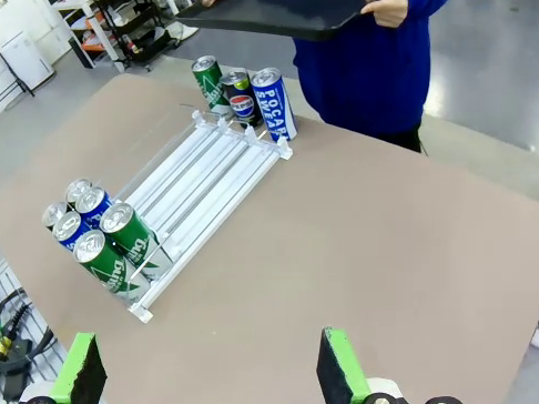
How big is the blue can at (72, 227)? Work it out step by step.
Actual span ≈ 4.9 cm
Opposite edges: (59, 243), (81, 217)
Span in the image = √((81 − 59)² + (243 − 217)²) = 34 px
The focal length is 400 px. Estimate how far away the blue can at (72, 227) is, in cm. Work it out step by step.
Distance from the camera = focal length × actual span ÷ span in the image = 400 × 4.9 ÷ 34 = 57.6 cm
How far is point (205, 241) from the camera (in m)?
0.639
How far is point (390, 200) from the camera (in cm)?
56.4
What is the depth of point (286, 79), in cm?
234.9
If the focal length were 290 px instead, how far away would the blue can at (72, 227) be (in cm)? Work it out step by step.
Distance from the camera = focal length × actual span ÷ span in the image = 290 × 4.9 ÷ 34 = 41.8 cm
